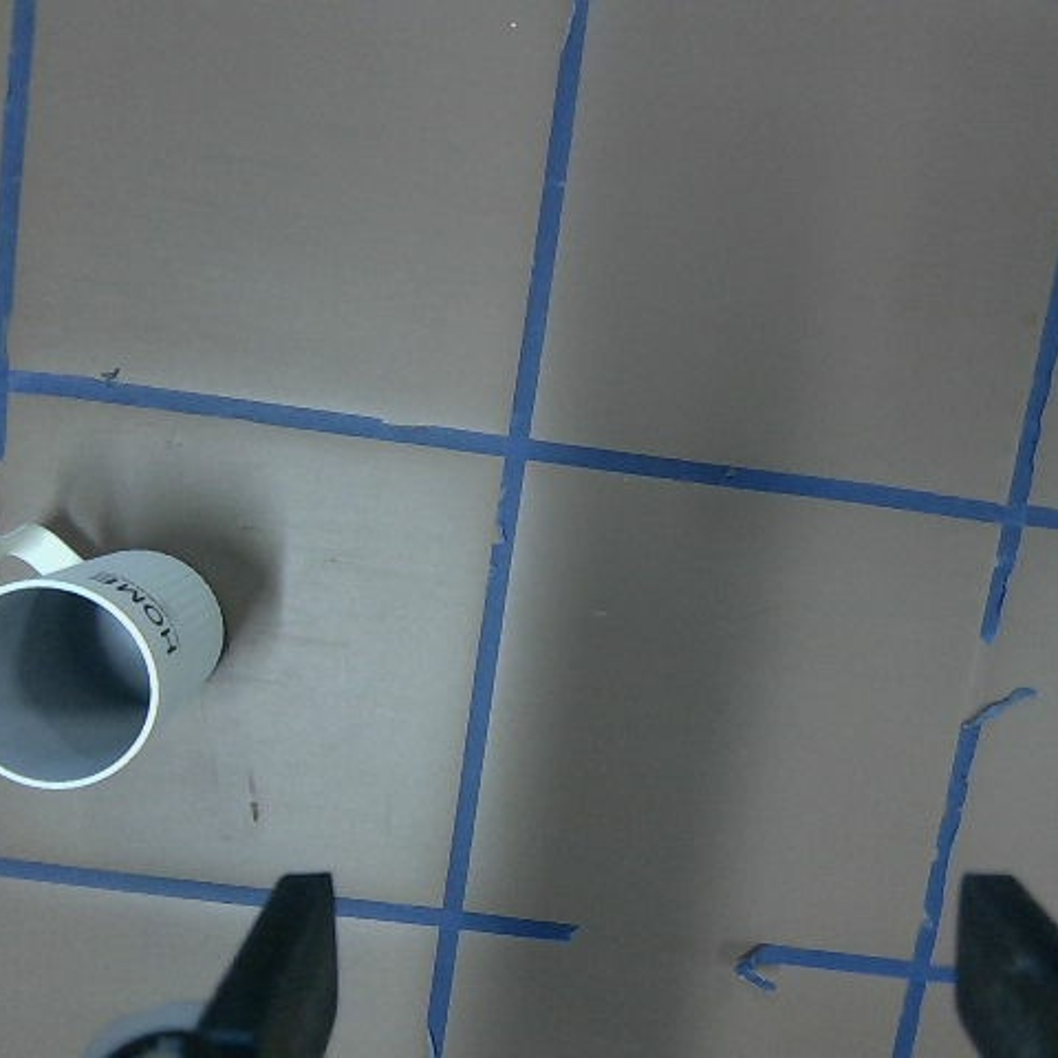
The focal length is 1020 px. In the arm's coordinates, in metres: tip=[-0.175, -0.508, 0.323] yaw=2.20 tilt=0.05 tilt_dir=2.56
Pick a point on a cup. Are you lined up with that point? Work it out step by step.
Cup: pixel (65, 662)
Spot straight below the gripper: (561, 587)
Gap right in the image ≈ -0.233 m
Gap up in the image ≈ -0.027 m
Image right, in the arm's axes = (cos(yaw), sin(yaw)) = (cos(2.20), sin(2.20)) = (-0.589, 0.808)
Image up, in the arm's axes = (-sin(yaw), cos(yaw)) = (-0.808, -0.589)
Move = gap right × image right + gap up × image up = -0.233 × (-0.589, 0.808) + (-0.027) × (-0.808, -0.589) = (0.159, -0.172) m
Target = tip + move = (-0.175, -0.508) + (0.159, -0.172) = (-0.016, -0.680) m
Distance to move = √(0.159² + (-0.172)²) = 0.234 m
Lined up (within 0.02 m)? 0.234 ≥ 0.02, so no
